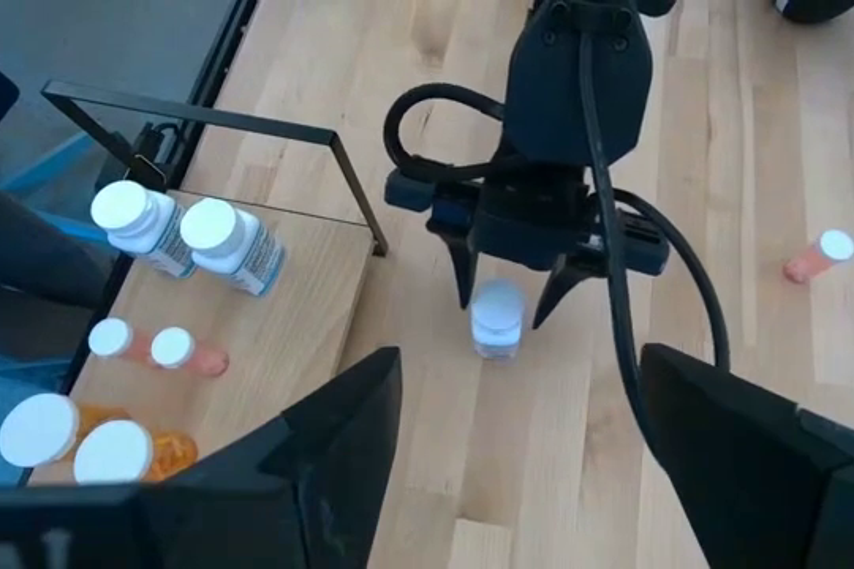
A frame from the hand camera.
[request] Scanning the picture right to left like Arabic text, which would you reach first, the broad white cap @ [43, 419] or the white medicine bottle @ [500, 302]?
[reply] the white medicine bottle
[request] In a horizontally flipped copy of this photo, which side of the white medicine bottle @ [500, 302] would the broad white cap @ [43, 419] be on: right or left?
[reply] right
